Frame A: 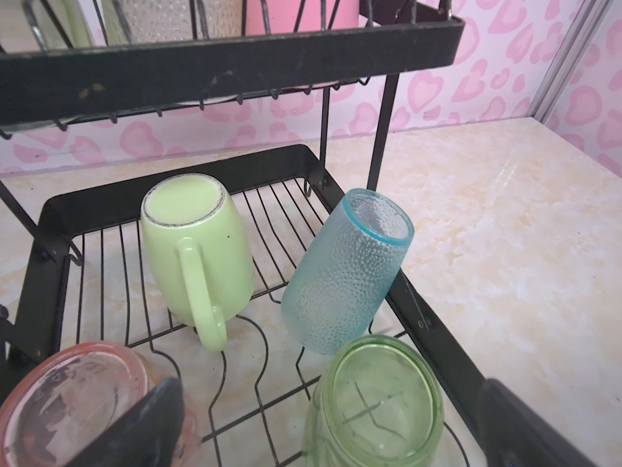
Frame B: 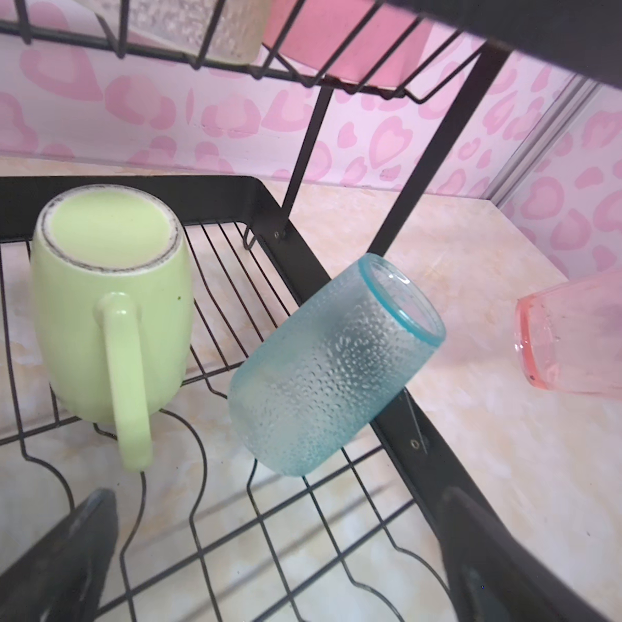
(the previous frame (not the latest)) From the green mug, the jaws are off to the right as seen in the photo.
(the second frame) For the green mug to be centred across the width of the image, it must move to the right.
